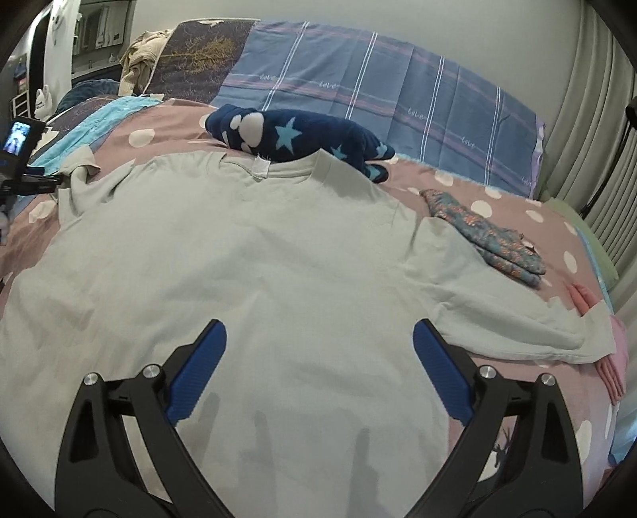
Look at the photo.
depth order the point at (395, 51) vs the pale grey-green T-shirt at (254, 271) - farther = The point at (395, 51)
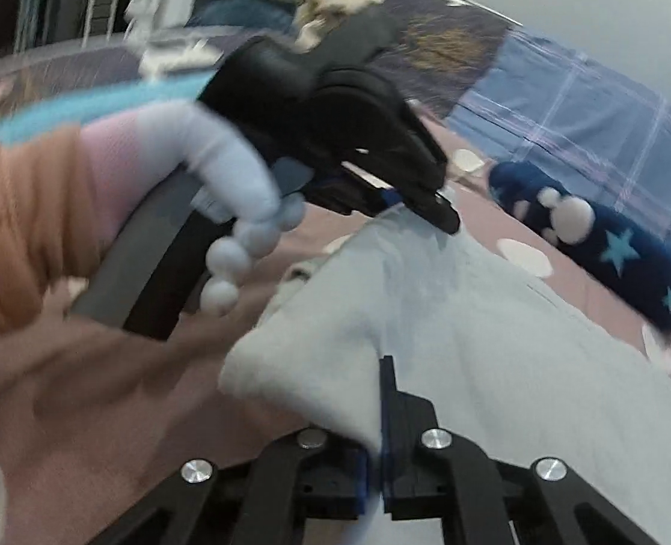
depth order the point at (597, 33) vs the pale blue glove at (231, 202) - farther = The point at (597, 33)
